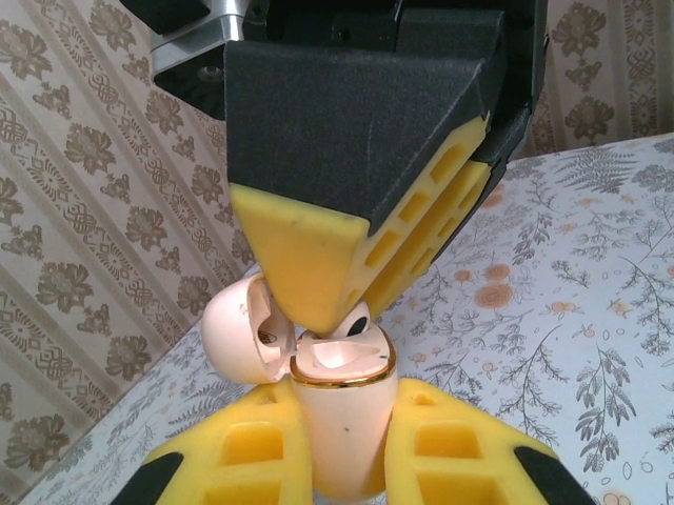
Q: What's the range from the camera to the spot at <521, 22>? Give it in millimeters. Leave out the unit.
A: 81
Q: What's the range from the camera to the spot at <432, 417>? Give it in millimeters. Leave out the unit.
A: 72
Q: What's the range from the camera to the spot at <198, 362>? Give it in millimeters. Leave out the unit.
A: 556
Q: What's the range from the camera to the spot at <57, 449>? Give it in millimeters. Leave out the unit.
A: 527
Q: What's the range from the camera to the spot at <424, 196>? Give it in millimeters. Leave out the unit.
A: 85
Q: What's the range from the camera to the spot at <540, 431>? Give it in millimeters. Leave out the unit.
A: 297
